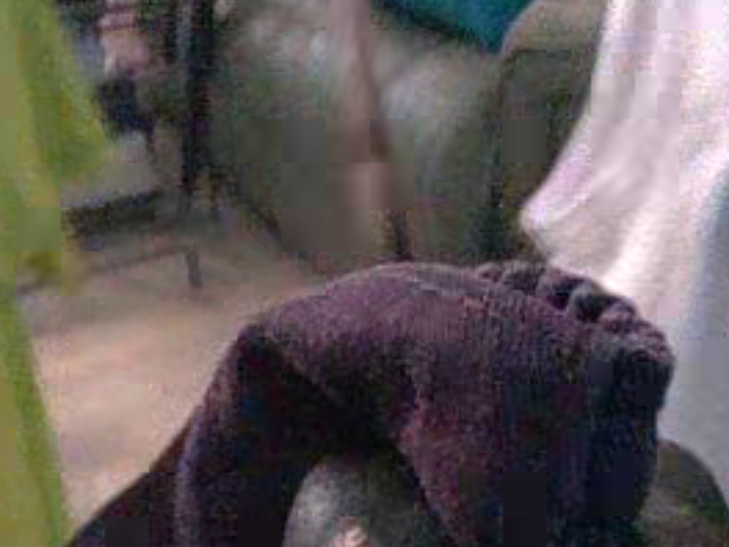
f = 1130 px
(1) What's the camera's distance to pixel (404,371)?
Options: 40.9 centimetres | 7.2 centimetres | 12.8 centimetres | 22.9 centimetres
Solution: 7.2 centimetres
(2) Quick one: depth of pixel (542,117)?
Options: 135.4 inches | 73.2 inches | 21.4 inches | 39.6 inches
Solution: 39.6 inches
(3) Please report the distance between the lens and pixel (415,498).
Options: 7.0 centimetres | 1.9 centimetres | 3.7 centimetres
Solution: 7.0 centimetres
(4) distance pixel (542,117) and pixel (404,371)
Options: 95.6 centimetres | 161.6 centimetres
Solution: 95.6 centimetres
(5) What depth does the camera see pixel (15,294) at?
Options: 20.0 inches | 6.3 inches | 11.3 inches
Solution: 20.0 inches
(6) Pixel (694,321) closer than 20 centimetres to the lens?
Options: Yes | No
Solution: No
